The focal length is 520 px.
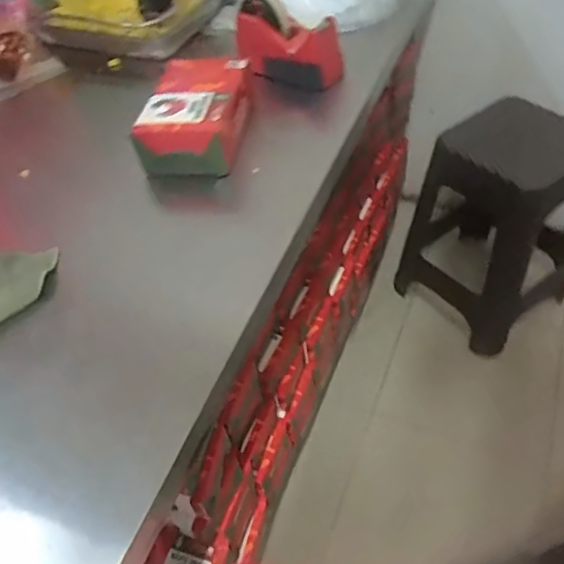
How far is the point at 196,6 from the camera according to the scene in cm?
89.2

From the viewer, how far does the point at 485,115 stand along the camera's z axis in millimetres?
1217

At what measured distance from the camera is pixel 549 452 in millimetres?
1134

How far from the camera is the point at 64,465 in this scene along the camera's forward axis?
944 millimetres

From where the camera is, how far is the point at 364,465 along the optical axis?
1158mm

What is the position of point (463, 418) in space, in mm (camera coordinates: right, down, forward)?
(436, 328, 1225)

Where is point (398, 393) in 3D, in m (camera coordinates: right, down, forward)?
(0.293, 0.281, 1.285)

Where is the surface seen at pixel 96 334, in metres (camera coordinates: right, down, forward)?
(-0.322, 0.092, 0.903)

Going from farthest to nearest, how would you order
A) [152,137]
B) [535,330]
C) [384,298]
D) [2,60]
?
[384,298], [535,330], [2,60], [152,137]

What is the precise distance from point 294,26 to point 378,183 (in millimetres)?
560

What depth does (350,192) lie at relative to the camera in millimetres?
1167

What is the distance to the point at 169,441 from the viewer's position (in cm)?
104.4

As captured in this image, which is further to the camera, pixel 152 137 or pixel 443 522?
pixel 443 522

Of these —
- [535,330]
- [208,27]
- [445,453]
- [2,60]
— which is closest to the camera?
[2,60]

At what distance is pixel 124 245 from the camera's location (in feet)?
2.813

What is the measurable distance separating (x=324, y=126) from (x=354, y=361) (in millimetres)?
664

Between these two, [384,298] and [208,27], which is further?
[384,298]

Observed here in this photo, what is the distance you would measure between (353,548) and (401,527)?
0.112 meters

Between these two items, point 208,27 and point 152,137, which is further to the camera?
point 208,27

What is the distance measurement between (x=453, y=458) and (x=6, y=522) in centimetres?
91.4

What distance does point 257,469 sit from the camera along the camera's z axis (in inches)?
33.75

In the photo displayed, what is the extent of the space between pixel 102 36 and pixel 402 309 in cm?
99.6

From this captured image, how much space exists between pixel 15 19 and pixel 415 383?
3.673 ft
